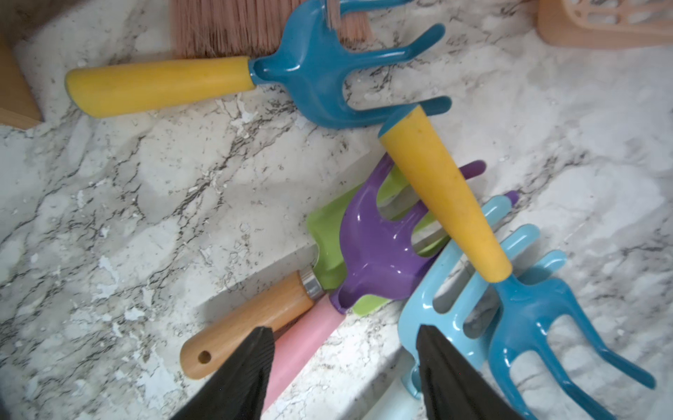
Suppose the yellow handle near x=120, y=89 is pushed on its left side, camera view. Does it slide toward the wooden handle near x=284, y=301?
yes
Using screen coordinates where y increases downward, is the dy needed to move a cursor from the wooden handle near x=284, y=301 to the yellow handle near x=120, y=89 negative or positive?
negative
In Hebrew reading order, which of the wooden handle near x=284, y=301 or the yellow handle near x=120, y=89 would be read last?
the yellow handle
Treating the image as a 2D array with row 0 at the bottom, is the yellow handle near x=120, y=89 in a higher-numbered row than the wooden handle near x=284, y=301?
yes
